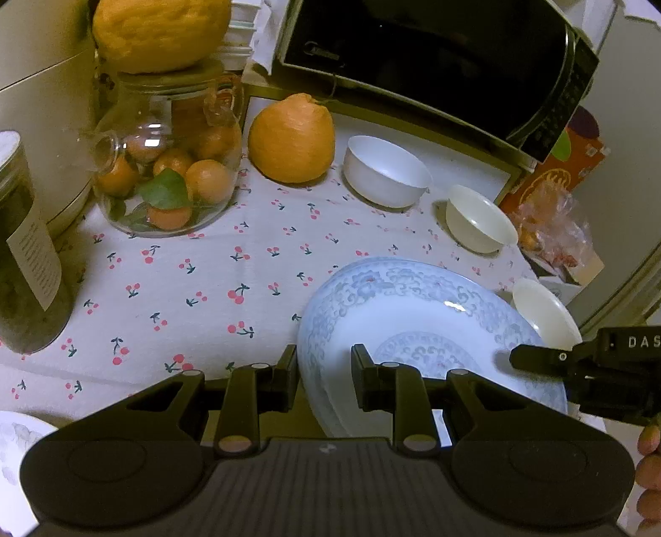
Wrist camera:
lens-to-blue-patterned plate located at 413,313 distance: 21 centimeters
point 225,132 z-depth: 25 centimeters
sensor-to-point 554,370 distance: 15 centimeters
